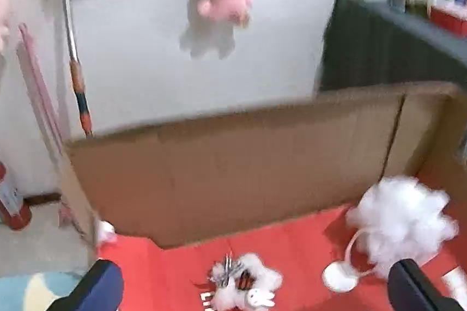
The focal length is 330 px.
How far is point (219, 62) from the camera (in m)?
1.144
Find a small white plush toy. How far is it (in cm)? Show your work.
Pixel: (246, 283)
Opposite edges: (210, 279), (278, 288)
Apparent size = √((278 − 210)² + (288 − 279)²) = 69 px
Physical size ≈ 5.8 cm
Depth = focal length × physical size ÷ apparent size = 330 × 5.8 ÷ 69 = 27.7 cm
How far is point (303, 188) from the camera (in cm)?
31.3
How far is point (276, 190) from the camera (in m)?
0.304
